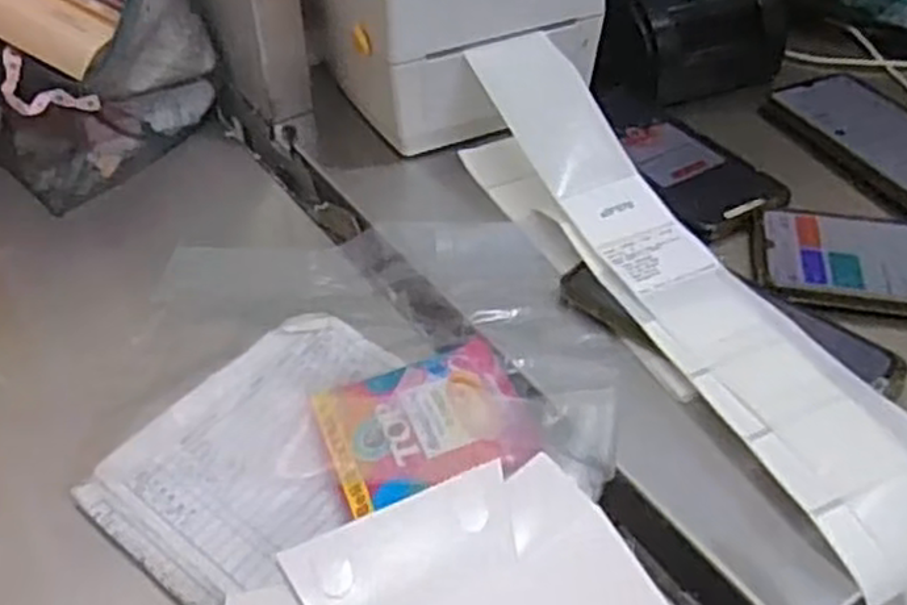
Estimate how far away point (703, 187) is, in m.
0.62
